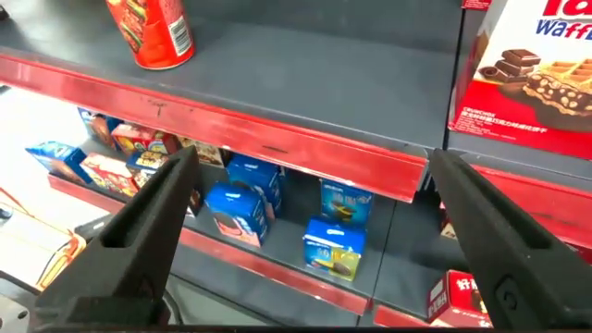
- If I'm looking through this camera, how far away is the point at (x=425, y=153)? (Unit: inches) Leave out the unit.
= 9.3
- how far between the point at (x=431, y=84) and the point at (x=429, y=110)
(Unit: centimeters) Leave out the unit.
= 3.7
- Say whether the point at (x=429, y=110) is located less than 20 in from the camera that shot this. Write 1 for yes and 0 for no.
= 1
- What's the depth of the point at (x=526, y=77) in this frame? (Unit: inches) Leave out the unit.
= 7.4
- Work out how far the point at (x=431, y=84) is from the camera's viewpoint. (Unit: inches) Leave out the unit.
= 11.1
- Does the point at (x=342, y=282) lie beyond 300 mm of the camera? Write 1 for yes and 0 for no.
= 1
